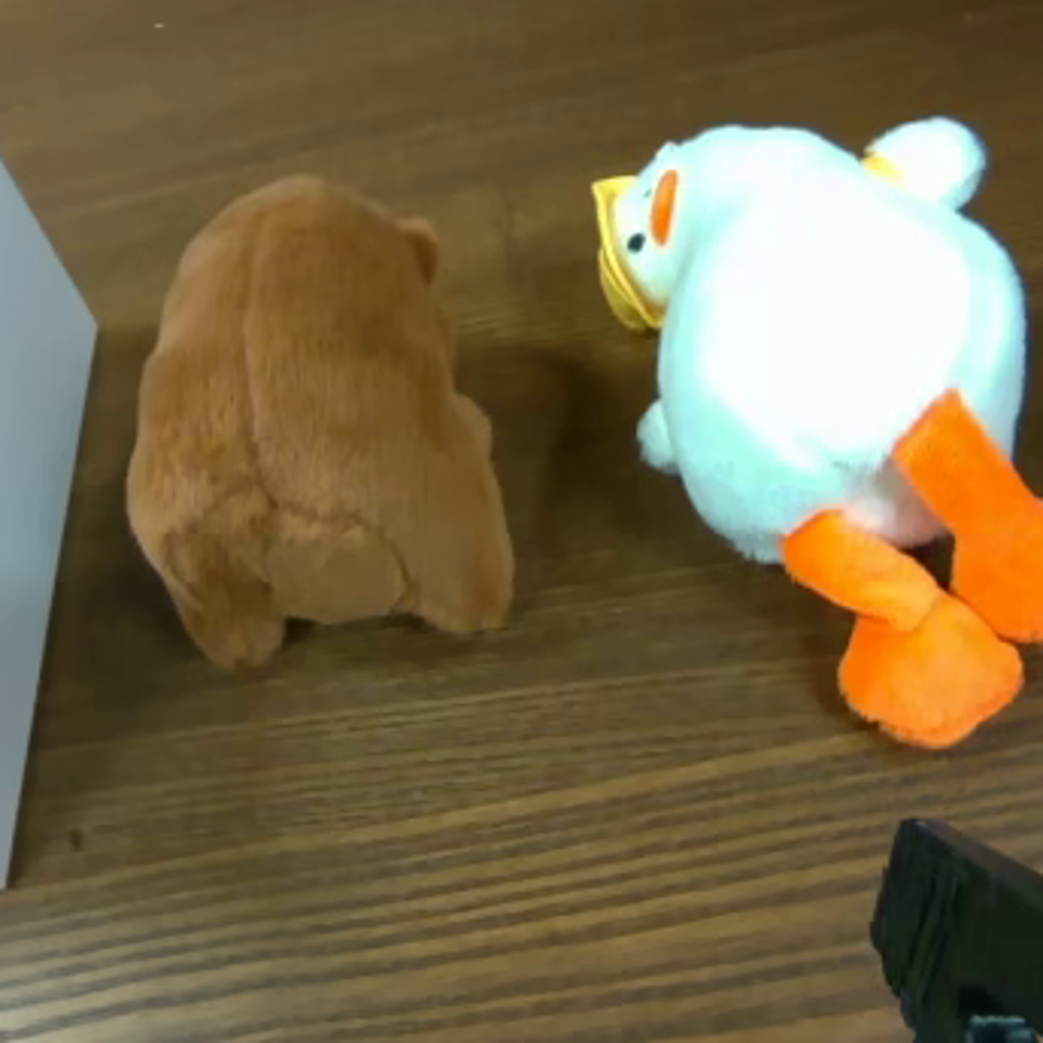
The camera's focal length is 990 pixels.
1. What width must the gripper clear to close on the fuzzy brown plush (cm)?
7
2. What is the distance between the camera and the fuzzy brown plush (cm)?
19
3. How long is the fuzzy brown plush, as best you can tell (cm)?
10
